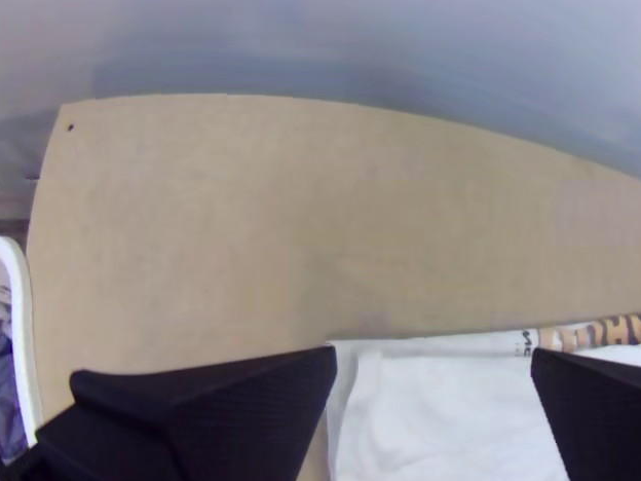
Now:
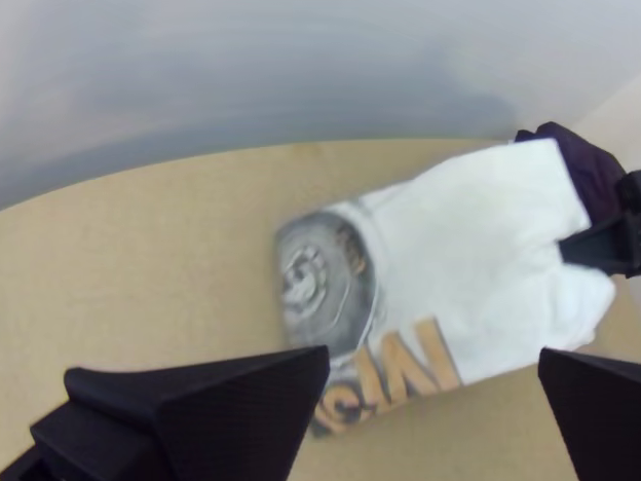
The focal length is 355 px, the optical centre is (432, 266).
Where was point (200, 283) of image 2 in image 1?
[501, 274]
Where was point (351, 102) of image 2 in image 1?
[588, 121]
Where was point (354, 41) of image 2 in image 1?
[626, 76]
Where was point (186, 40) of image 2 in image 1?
[505, 7]
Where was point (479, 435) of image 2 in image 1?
hidden
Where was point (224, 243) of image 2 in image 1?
[522, 238]
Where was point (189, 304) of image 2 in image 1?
[489, 294]
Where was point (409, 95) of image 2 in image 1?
[629, 131]
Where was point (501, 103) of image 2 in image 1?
out of view
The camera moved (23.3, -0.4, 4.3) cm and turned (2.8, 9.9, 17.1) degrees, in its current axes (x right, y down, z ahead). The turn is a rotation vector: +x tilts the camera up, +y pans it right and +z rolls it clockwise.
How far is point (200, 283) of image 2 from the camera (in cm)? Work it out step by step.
Same point in image 1: (501, 274)
Lens distortion: too large to triangulate
Estimated depth ≈ 29.0 cm
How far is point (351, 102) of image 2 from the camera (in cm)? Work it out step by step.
Same point in image 1: (588, 121)
Lens distortion: too large to triangulate
Estimated depth ≈ 55.1 cm
